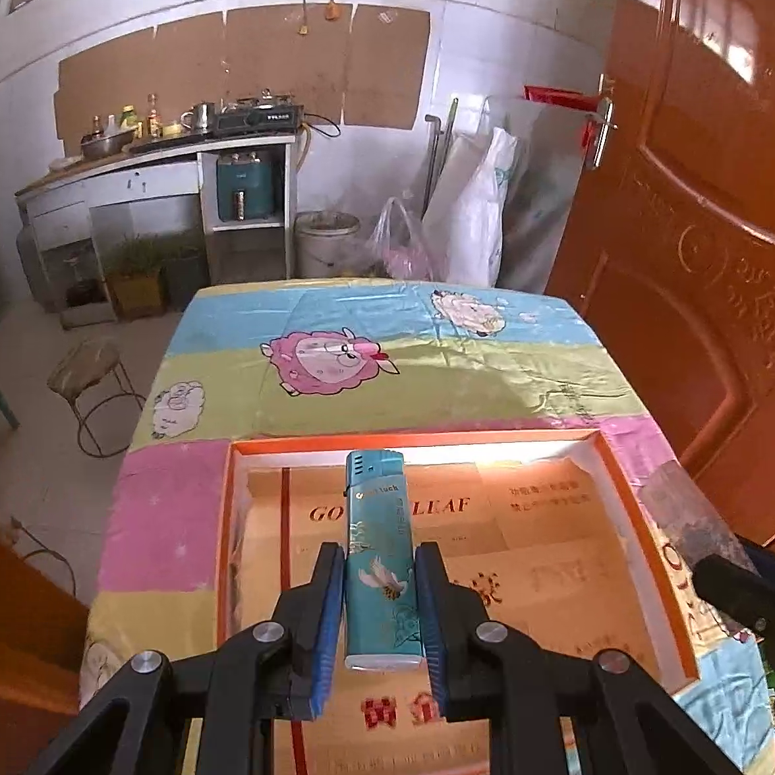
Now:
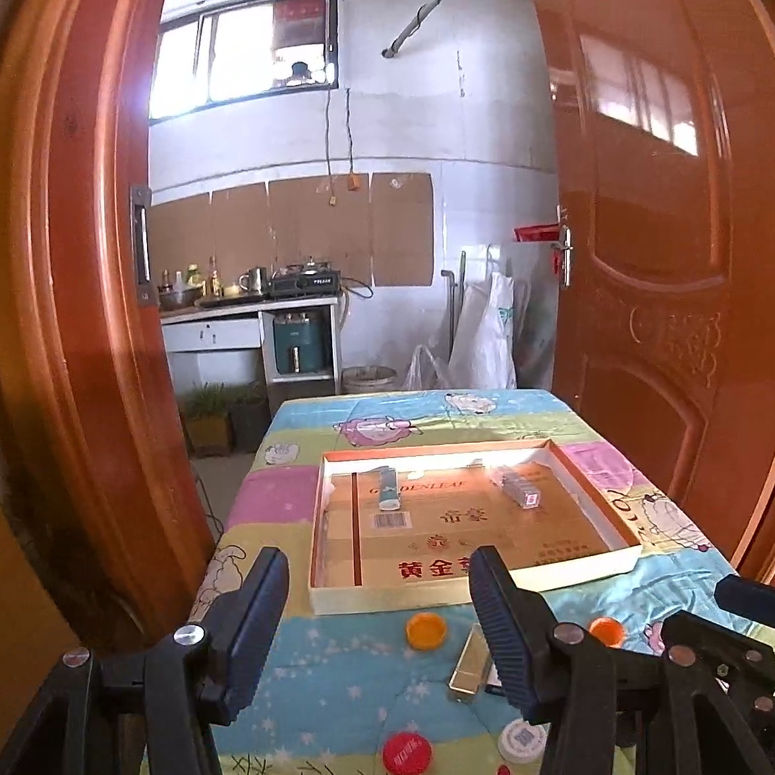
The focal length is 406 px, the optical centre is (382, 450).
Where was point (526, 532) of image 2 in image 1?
[555, 622]
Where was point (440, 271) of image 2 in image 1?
[424, 116]
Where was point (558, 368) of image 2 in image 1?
[564, 255]
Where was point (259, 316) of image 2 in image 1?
[198, 158]
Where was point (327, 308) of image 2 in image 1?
[282, 147]
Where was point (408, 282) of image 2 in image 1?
[385, 123]
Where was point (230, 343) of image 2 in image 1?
[163, 190]
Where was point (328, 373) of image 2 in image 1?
[278, 221]
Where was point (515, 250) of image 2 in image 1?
[517, 105]
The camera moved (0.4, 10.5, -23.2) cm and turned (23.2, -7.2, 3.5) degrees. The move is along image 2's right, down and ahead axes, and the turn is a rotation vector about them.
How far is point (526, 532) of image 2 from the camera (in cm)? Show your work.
Match in image 1: (555, 622)
Lens distortion: too large to triangulate
Estimated depth ≈ 38.7 cm
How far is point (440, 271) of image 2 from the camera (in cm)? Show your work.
Match in image 1: (424, 116)
Lens distortion: too large to triangulate
Estimated depth ≈ 209.0 cm
